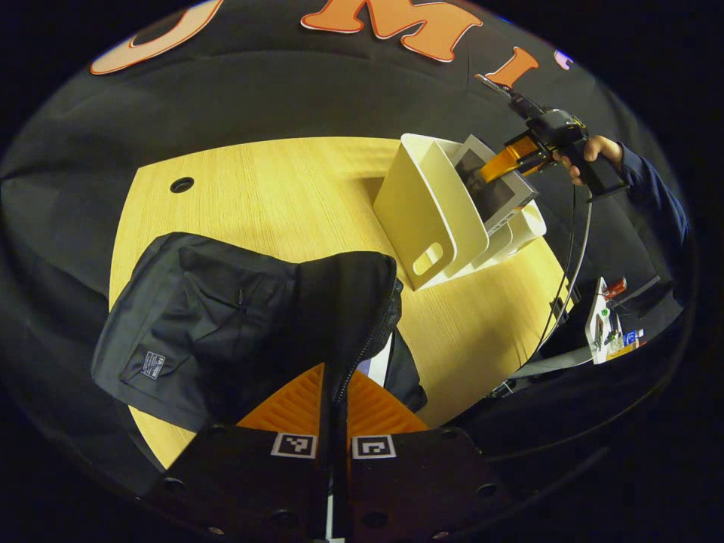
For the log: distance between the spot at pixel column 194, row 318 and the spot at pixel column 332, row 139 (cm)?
61.8
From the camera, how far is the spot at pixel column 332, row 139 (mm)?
590
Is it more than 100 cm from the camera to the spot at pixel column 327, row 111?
no
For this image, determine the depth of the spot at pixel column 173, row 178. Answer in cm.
39.4
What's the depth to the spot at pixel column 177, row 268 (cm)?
26.8
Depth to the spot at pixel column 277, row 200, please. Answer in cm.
44.0
